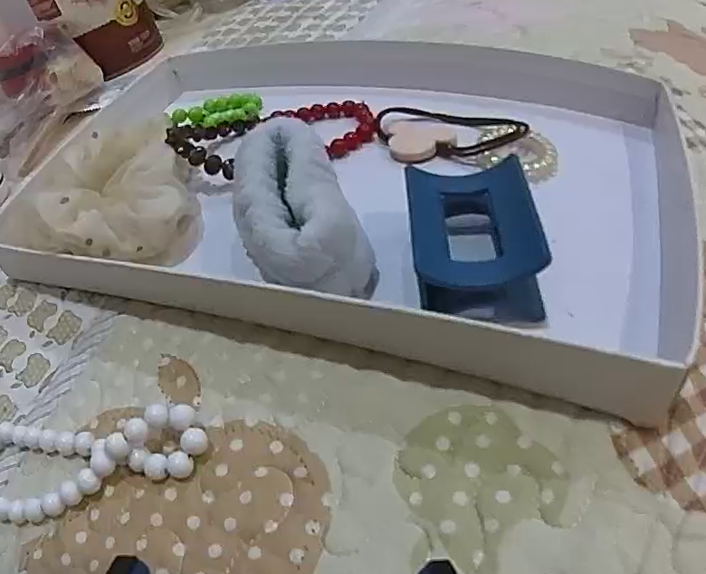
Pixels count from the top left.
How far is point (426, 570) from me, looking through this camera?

About 10.6 cm from the camera.

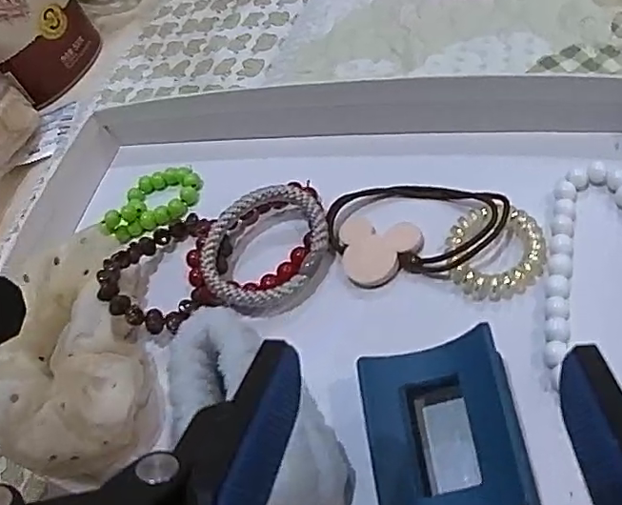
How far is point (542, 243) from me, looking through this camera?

About 21.9 cm from the camera.

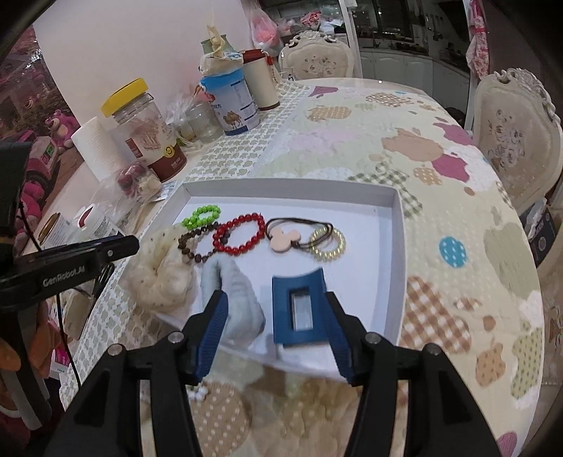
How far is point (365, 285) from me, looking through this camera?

About 19.4 cm from the camera.

